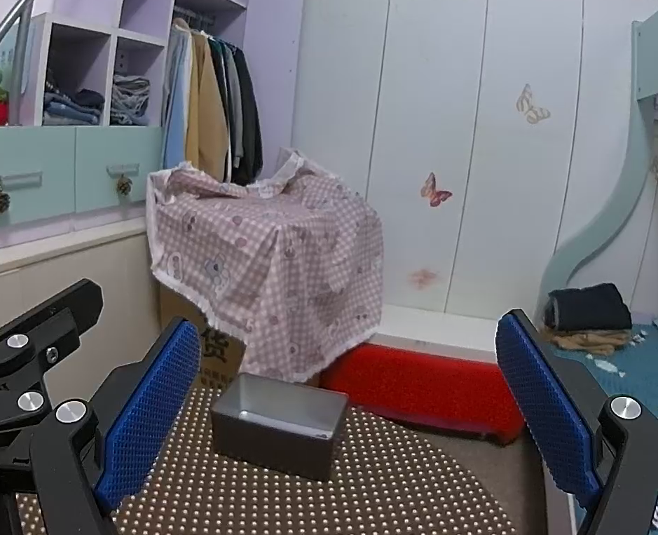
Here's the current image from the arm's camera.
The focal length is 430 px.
**I want to know how far point (193, 50) is from point (165, 506). In meters, please. Roughly is fine. Answer in JSON.**
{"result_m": 1.4}

**How far does point (388, 25) lie from the point of view of this shot? In meters, please. Roughly is fine. Answer in JSON.**
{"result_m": 1.5}

**More than 0.21 metres between the camera and point (33, 402)? Answer in JSON.**
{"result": false}

**Give the depth of point (193, 50) relative to the camera. In meters, please. Roughly is fine. Answer in JSON.**
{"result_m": 1.3}

**Length of the straight line joining point (196, 167) and point (33, 402)? In meters, please. Roughly is fine. Answer in JSON.**
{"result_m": 1.4}

**Which is the more distant of point (230, 280) and point (259, 17)? Answer in JSON.**
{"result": "point (259, 17)"}

**Estimate how far point (230, 280) lies from point (259, 17) in the physical scene. In meters, please. Roughly is fine. Answer in JSON.**
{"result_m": 1.2}

